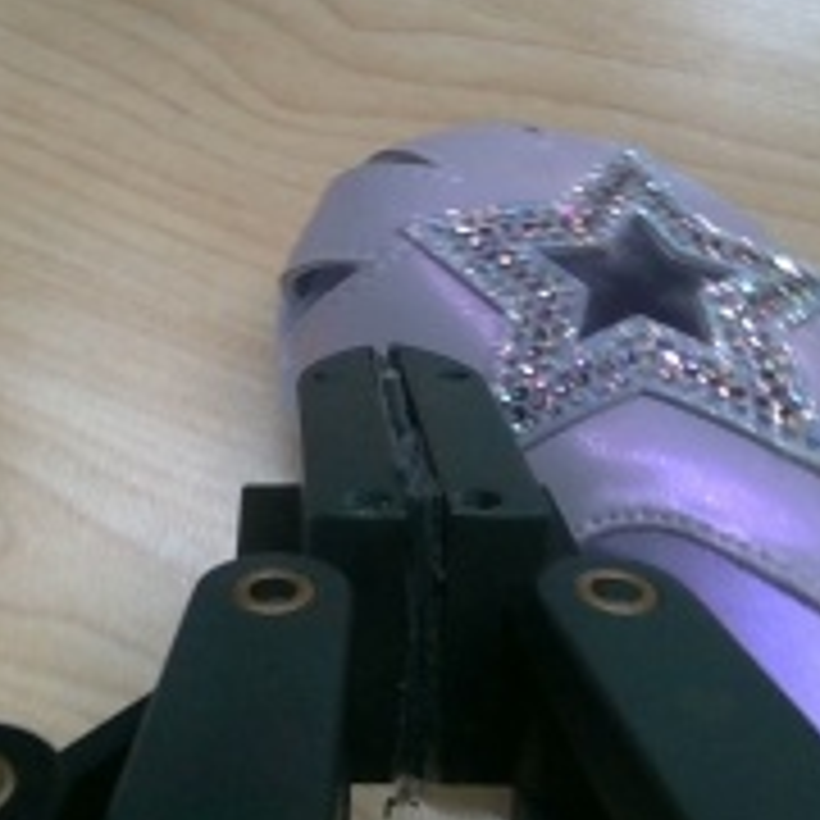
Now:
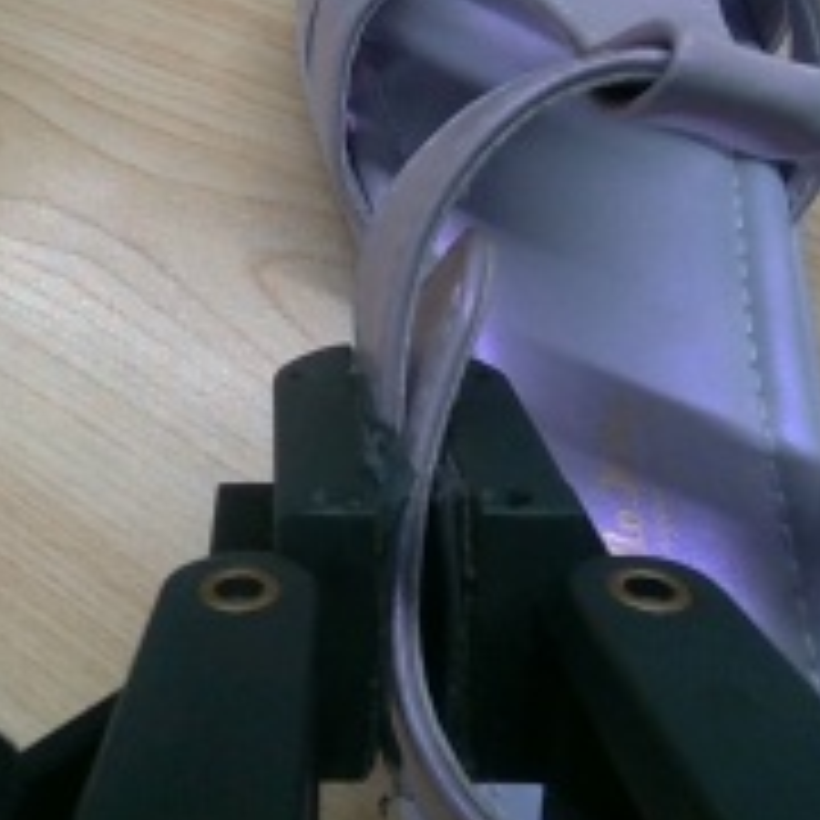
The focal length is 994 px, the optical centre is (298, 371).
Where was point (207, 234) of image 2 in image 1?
hidden
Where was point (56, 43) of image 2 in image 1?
[68, 397]
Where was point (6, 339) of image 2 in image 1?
out of view
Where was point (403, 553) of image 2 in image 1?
on the gripper
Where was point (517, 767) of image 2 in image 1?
on the gripper
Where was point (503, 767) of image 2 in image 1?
on the gripper
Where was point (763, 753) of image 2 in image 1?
on the gripper
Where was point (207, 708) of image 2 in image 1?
on the gripper
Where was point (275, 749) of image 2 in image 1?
on the gripper
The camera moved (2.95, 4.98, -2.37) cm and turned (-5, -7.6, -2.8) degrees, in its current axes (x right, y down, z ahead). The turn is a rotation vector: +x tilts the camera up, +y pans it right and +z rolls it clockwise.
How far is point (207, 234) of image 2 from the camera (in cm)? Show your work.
Match in image 1: hidden, so can't triangulate
Depth by eye ~ 16.2 cm
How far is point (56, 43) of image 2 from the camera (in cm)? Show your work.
Match in image 1: (68, 397)
Lens distortion: small
Without the rotation = (68, 397) rotated by (5, 7.6, 2.8) degrees = (204, 303)
Disparity in y = 303 - 43 = 260 px
Pixels from centre = 303 - 371 = -68 px
Depth = (focal length * move down - pixels from centre * move ahead) / disparity = (994 * 4.98 - (-68) * (-2.37)) / 260 = (4950.12 - 161.16) / 260 = 4788.96 / 260 = 18.4 cm
